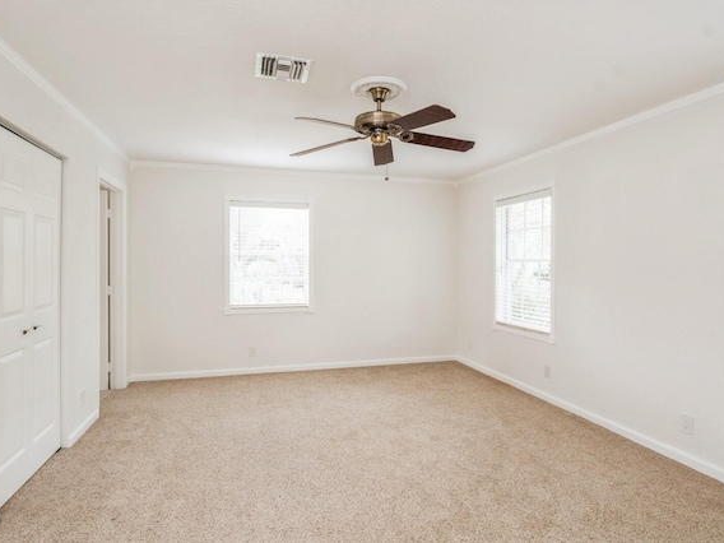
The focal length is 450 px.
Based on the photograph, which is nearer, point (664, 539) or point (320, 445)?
point (664, 539)

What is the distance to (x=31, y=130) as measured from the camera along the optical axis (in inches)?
108

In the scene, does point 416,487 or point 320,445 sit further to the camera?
point 320,445

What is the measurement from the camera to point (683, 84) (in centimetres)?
279

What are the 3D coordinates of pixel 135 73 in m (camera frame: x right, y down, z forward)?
(-1.37, -1.20, 2.72)

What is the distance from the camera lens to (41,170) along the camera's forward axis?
295 centimetres

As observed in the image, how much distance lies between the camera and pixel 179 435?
11.7 feet

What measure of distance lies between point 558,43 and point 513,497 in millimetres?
2526

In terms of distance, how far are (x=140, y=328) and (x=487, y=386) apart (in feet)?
13.0

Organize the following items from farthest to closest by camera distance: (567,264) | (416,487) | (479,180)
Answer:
(479,180), (567,264), (416,487)

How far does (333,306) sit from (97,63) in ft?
12.2

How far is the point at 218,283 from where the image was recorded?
5317mm

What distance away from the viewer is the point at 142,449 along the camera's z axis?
3288mm

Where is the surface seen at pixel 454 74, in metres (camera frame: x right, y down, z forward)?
(0.56, -1.19, 2.67)

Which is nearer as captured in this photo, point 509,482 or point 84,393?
point 509,482

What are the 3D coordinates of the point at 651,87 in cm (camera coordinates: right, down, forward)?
(187, -119, 284)

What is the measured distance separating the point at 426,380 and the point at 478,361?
0.89 meters

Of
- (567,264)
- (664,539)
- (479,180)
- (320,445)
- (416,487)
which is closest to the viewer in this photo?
(664,539)

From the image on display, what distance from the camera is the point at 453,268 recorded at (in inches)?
243

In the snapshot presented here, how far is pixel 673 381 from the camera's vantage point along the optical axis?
3.11m

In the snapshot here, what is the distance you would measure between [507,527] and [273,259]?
13.2 ft

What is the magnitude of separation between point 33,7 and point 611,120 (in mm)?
3747

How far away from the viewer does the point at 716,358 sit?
284 centimetres
